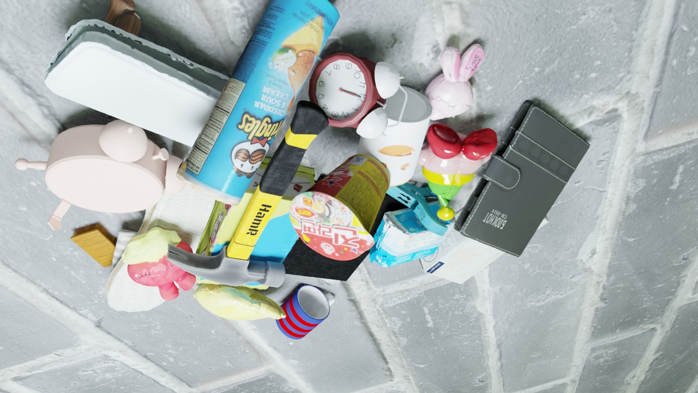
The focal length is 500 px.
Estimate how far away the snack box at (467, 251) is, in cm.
87.2
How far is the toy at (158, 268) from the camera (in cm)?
71.1
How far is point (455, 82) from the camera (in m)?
0.61
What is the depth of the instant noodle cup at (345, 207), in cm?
61.5
